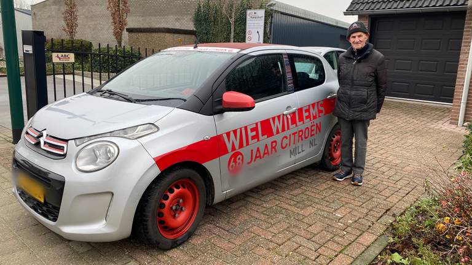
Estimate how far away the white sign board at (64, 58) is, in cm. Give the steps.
Edges: (51, 58), (74, 58)
Actual span ≈ 34.3 cm
Span in the image = 74 − 51 = 23 px
Focal length ≈ 390 px
Distance = focal length × actual span / span in the image = 390 × 34.3 / 23 = 581.6 cm
